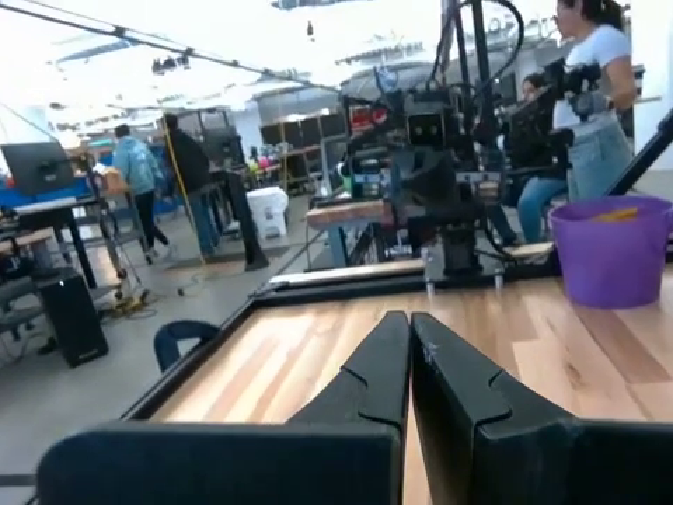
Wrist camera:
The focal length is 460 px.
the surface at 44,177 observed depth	4.17 m
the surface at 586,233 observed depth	0.54 m
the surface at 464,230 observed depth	0.70 m
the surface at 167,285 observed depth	4.71 m
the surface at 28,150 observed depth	4.11 m
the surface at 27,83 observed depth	4.80 m
